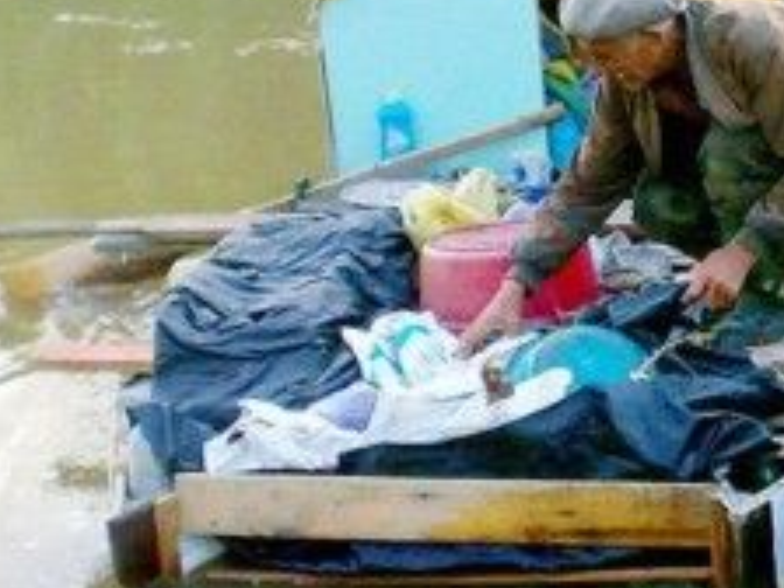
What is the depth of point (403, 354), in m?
5.586
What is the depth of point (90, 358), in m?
6.043
